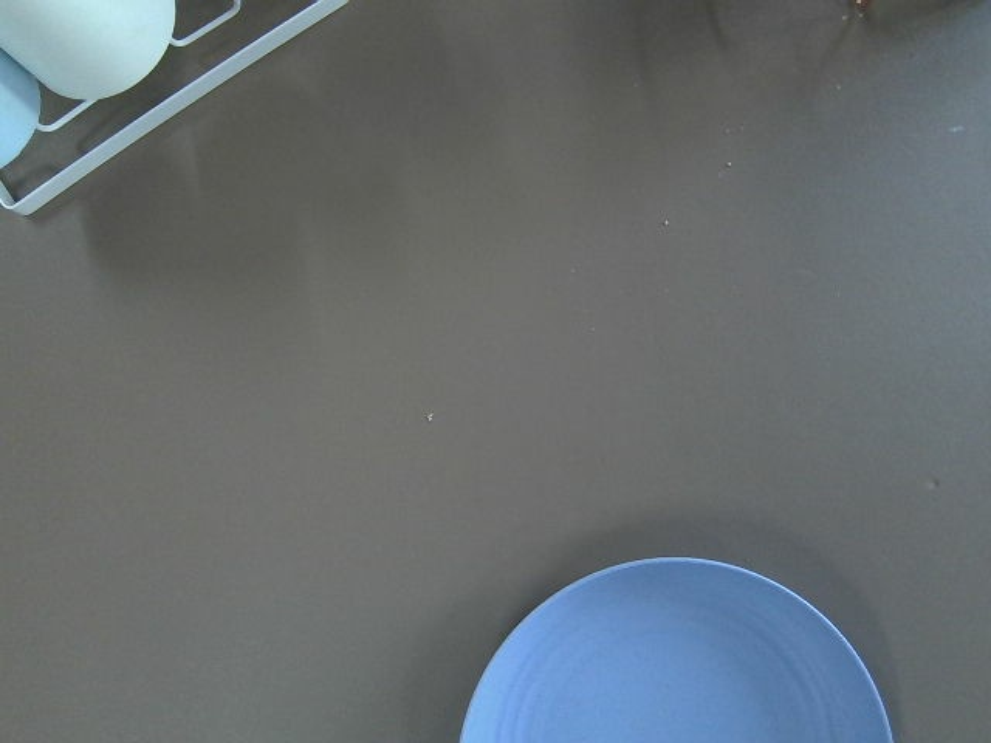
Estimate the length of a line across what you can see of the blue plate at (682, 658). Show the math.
Real size ≈ 18.4 cm
Edge pixels: (497, 650), (855, 650)
Size in the image = 855 − 497 = 358 px
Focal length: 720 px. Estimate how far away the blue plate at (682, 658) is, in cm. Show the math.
Distance = focal length × real size ÷ size in the image = 720 × 18.4 ÷ 358 = 37.0 cm
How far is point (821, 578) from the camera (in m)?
0.396
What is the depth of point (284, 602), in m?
0.397
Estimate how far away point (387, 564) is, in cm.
39.8
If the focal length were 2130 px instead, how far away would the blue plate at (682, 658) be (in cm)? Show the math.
Distance = focal length × real size ÷ size in the image = 2130 × 18.4 ÷ 358 = 109.5 cm
